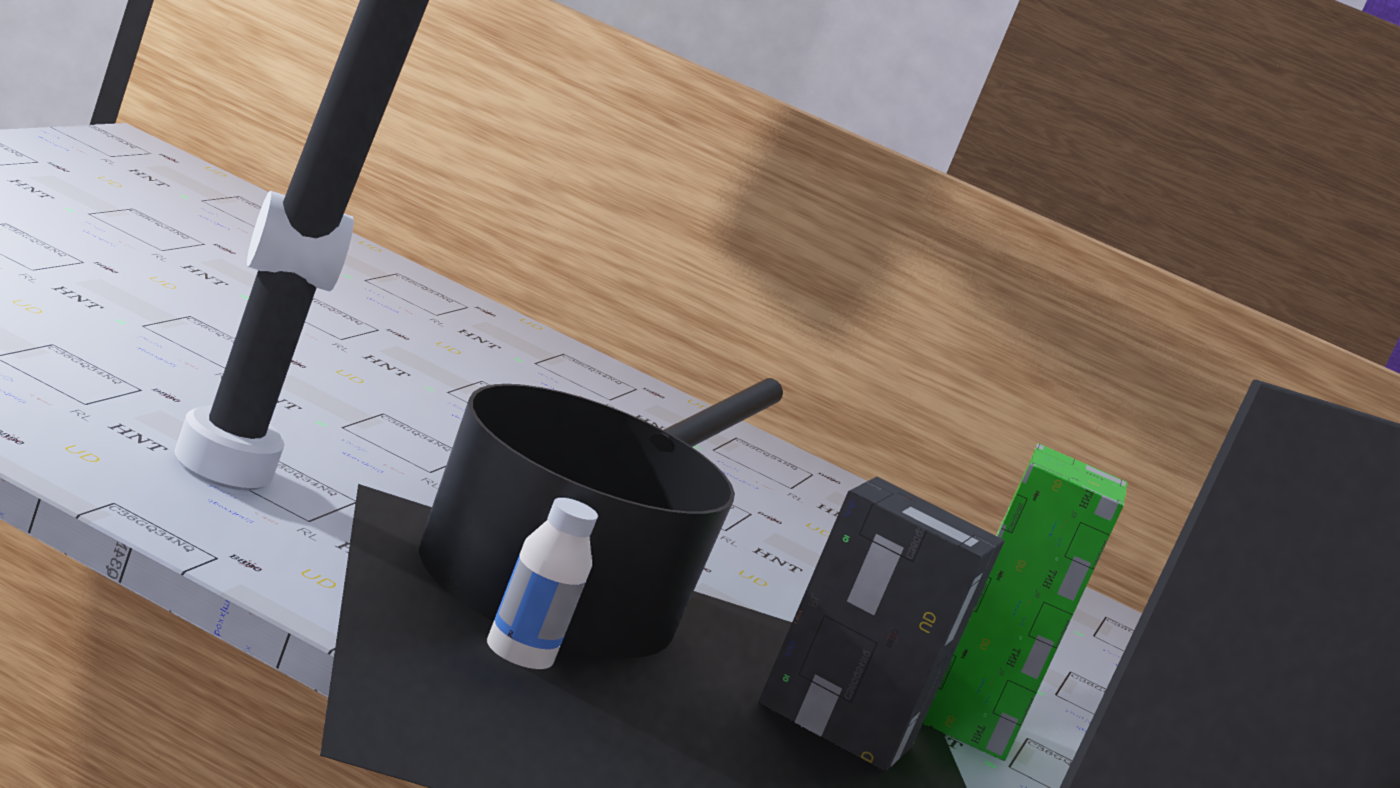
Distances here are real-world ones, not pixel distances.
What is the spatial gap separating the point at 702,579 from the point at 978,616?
0.792 ft

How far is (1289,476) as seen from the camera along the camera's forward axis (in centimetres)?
121.8

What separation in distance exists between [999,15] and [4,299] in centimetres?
333.6

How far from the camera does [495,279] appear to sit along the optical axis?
2.258 meters

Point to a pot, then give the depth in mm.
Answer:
(624, 534), 1482 mm

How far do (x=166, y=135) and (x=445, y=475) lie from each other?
956mm

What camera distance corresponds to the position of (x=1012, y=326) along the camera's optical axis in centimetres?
209.1

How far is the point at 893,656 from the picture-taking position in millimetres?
1502

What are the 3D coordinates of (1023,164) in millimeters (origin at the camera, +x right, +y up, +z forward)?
(533, 378, 3658)

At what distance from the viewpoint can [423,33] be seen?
2.244 meters

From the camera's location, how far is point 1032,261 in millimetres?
2076

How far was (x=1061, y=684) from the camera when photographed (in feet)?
5.968

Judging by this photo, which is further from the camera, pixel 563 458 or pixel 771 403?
pixel 771 403

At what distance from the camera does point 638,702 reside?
1.470 m

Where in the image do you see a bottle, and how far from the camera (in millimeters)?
(545, 587), 1438 millimeters

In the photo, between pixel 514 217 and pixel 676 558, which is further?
pixel 514 217

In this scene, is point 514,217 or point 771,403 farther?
point 514,217

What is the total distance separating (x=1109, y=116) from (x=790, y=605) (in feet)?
6.681

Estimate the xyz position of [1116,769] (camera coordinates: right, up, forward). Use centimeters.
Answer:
(23.7, -21.3, 126.0)
